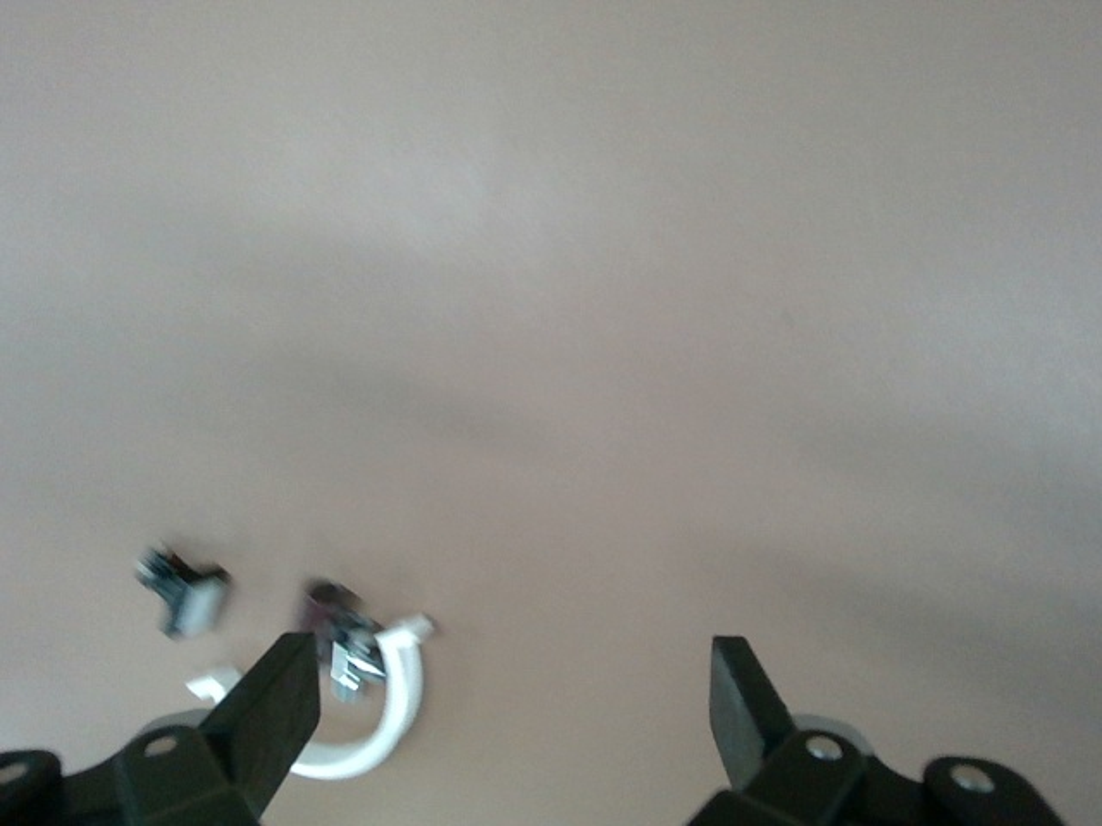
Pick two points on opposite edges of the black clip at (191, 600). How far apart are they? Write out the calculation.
True span ≈ 6.2 cm
Opposite edges: (141, 584), (223, 611)
Span in the image = √((223 − 141)² + (611 − 584)²) = 86 px
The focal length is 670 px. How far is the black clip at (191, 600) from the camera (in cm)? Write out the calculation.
Distance = focal length × true span ÷ span in the image = 670 × 6.2 ÷ 86 = 48.3 cm
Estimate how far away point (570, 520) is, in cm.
42.7
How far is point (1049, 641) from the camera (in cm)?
37.0
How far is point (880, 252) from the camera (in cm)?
36.1
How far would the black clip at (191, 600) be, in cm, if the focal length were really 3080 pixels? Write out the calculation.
Distance = focal length × true span ÷ span in the image = 3080 × 6.2 ÷ 86 = 222.0 cm
